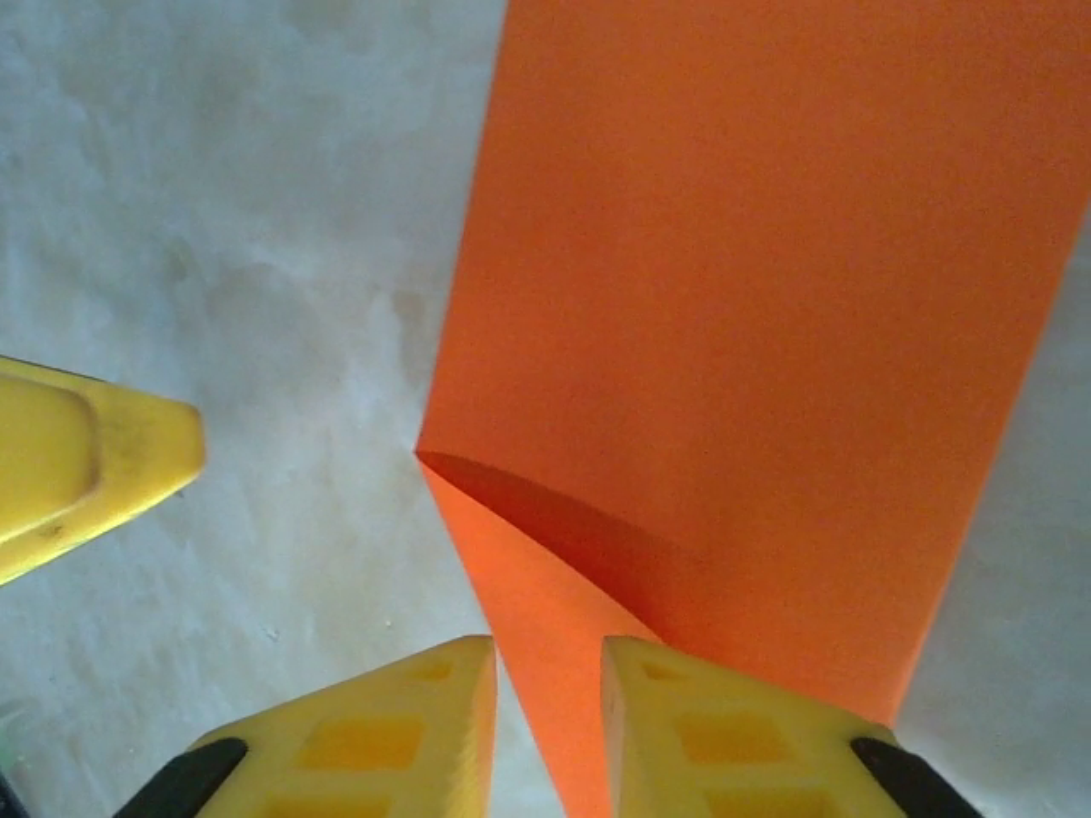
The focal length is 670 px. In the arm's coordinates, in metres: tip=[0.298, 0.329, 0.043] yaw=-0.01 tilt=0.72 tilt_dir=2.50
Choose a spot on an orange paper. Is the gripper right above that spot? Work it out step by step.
Orange paper: at (771, 230)
Spot straight below the gripper: (648, 608)
Gap right in the picture ≈ 0.021 m
Gap up in the picture ≈ 0.063 m
Picture right, in the arm's axes = (cos(yaw), sin(yaw)) = (cos(-0.01), sin(-0.01)) = (1.000, -0.010)
Picture up, in the arm's axes = (-sin(yaw), cos(yaw)) = (0.010, 1.000)
Move = gap right × picture right + gap up × picture up = 0.021 × (1.000, -0.010) + 0.063 × (0.010, 1.000) = (0.022, 0.063) m
Goal = tip + move = (0.298, 0.329) + (0.022, 0.063) = (0.320, 0.392) m
Distance to move = √(0.022² + 0.063²) = 0.067 m
Lined up (within 0.02 m)? 0.067 ≥ 0.02, so no
